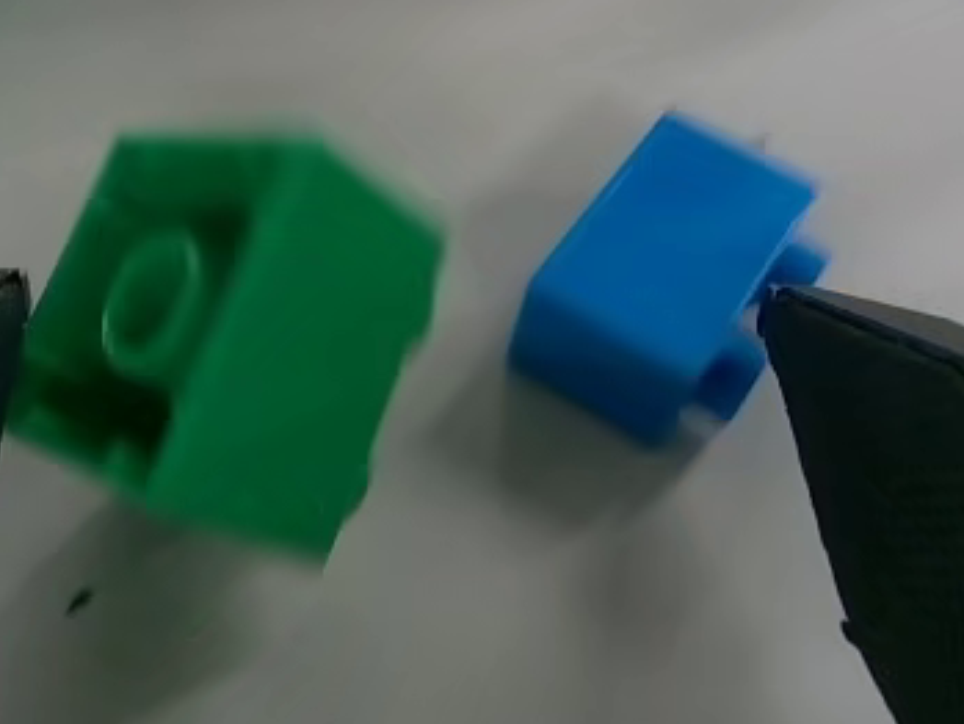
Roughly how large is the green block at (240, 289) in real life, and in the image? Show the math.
Real size: about 3.4 cm
Edge pixels: (158, 512), (296, 139)
Size in the image = sqrt((296 - 158)^2 + (512 - 139)^2) = 398 px
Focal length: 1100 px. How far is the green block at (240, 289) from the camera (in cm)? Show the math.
Distance from the camera = focal length * real size / size in the image = 1100 * 3.4 / 398 = 9.4 cm
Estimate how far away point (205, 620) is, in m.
0.112
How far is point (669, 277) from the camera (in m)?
0.113
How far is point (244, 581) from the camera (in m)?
0.114
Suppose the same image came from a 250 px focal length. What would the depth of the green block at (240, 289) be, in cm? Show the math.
Distance from the camera = focal length * real size / size in the image = 250 * 3.4 / 398 = 2.1 cm
